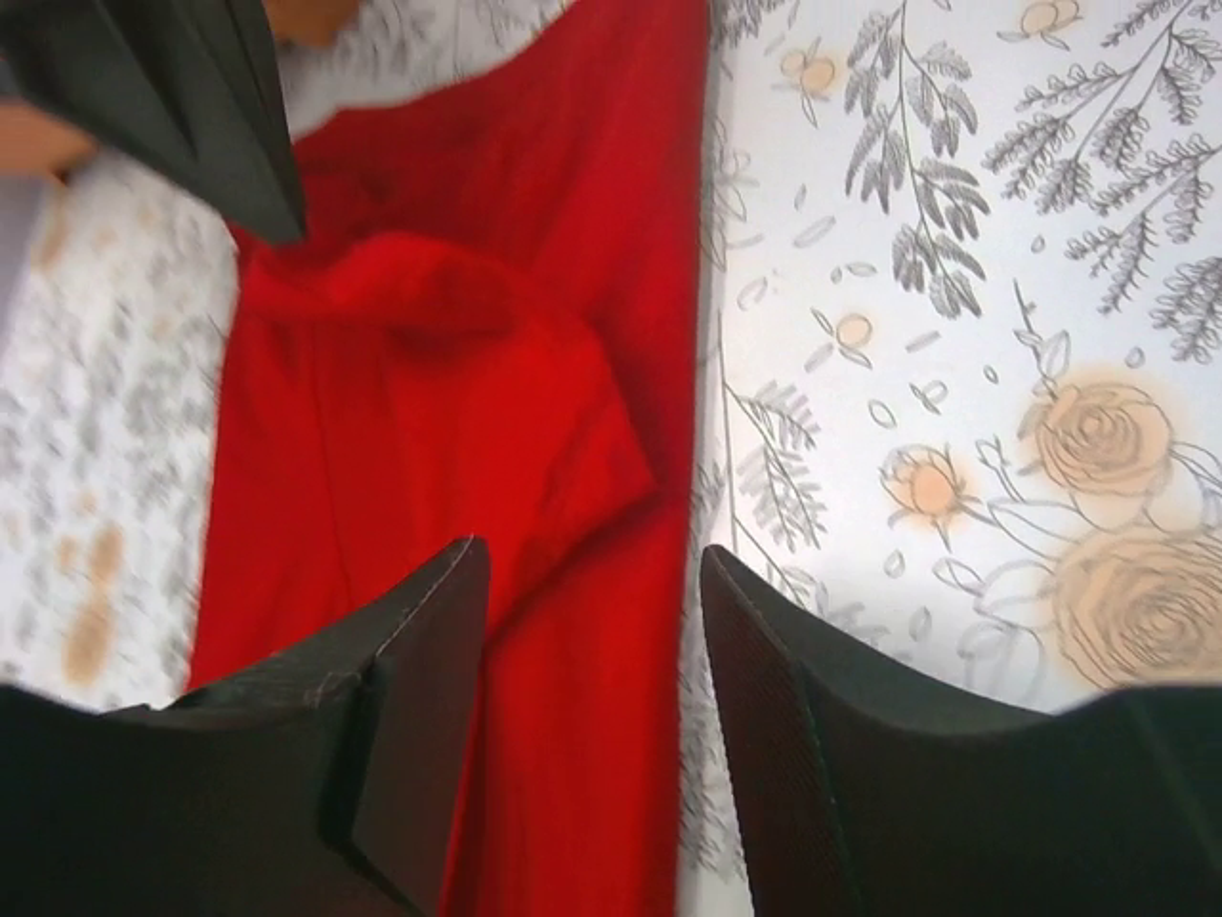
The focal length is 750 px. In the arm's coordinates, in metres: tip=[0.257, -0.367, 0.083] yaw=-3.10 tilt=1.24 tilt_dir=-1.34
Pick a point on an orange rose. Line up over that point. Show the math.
Orange rose: at (1138, 591)
Going straight down, the gripper lands at: (709, 599)
Error right in the image ≈ 0.098 m
Error up in the image ≈ -0.005 m
Image right, in the arm's axes = (cos(yaw), sin(yaw)) = (cos(-3.10), sin(-3.10)) = (-0.999, -0.042)
Image up, in the arm's axes = (-sin(yaw), cos(yaw)) = (0.042, -0.999)
Move = error right × image right + error up × image up = 0.098 × (-0.999, -0.042) + (-0.005) × (0.042, -0.999) = (-0.098, 0.001) m
New position = tip + move = (0.257, -0.367) + (-0.098, 0.001) = (0.159, -0.366) m
Distance to move = √((-0.098)² + 0.001²) = 0.098 m
Already lined up (within 0.02 m)? 0.098 ≥ 0.02, so no
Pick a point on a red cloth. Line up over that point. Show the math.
Red cloth: at (464, 362)
Going straight down, the gripper lands at: (709, 599)
Error right in the image ≈ -0.075 m
Error up in the image ≈ 0.081 m
Image right, in the arm's axes = (cos(yaw), sin(yaw)) = (cos(-3.10), sin(-3.10)) = (-0.999, -0.042)
Image up, in the arm's axes = (-sin(yaw), cos(yaw)) = (0.042, -0.999)
Move = error right × image right + error up × image up = -0.075 × (-0.999, -0.042) + 0.081 × (0.042, -0.999) = (0.078, -0.078) m
New position = tip + move = (0.257, -0.367) + (0.078, -0.078) = (0.335, -0.445) m
Distance to move = √(0.078² + (-0.078)²) = 0.110 m
Already lined up (within 0.02 m)? 0.110 ≥ 0.02, so no
